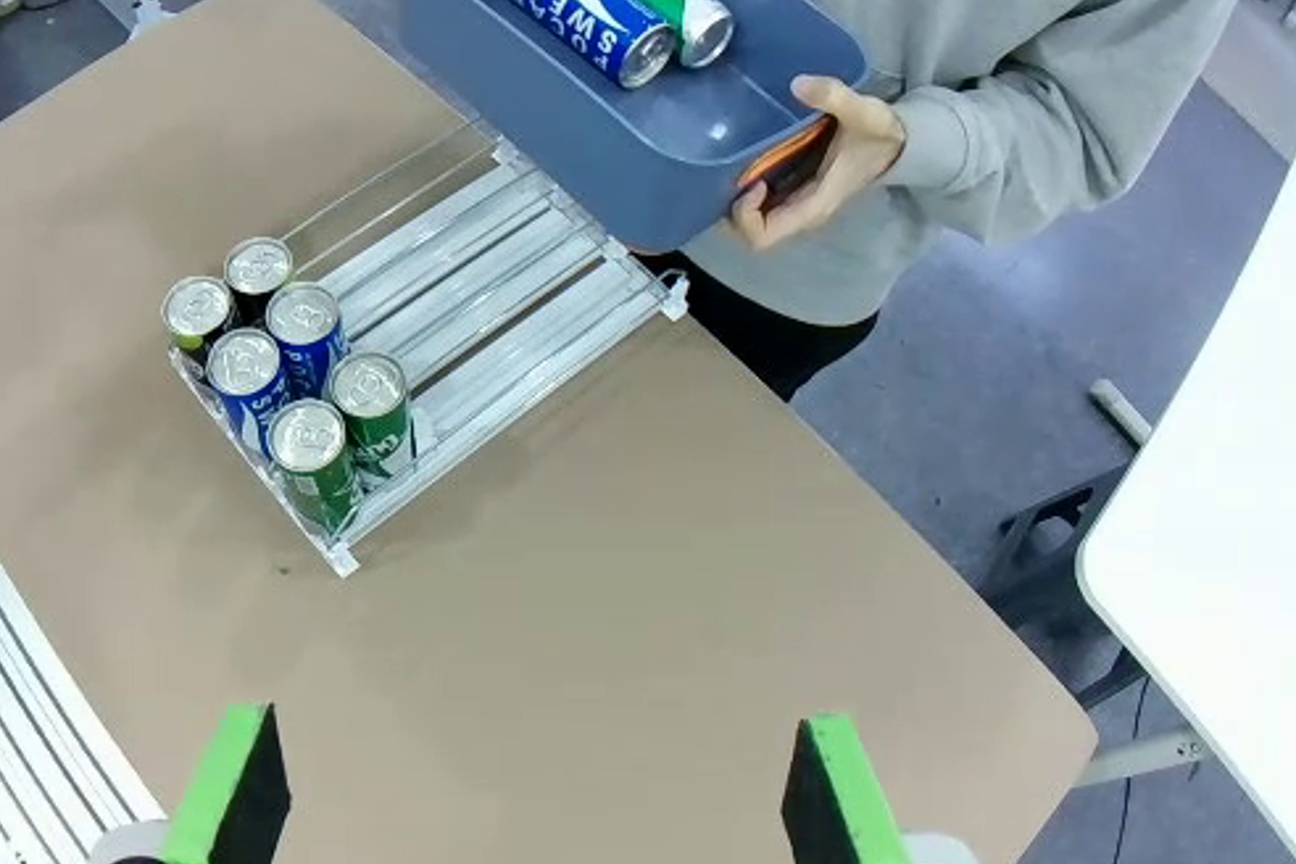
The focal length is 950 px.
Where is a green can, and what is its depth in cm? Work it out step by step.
Pixel: (306, 433)
Edges: (283, 474), (352, 457)
Size in the image = sqrt((352 - 283)^2 + (474 - 457)^2) = 71 px
Actual size: about 4.8 cm
Distance from the camera = focal length * actual size / size in the image = 950 * 4.8 / 71 = 64.2 cm
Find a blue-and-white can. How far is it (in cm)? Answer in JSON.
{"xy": [243, 367], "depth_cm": 62.2}
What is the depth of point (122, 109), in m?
0.894
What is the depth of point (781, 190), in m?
0.554
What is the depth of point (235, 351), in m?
0.626
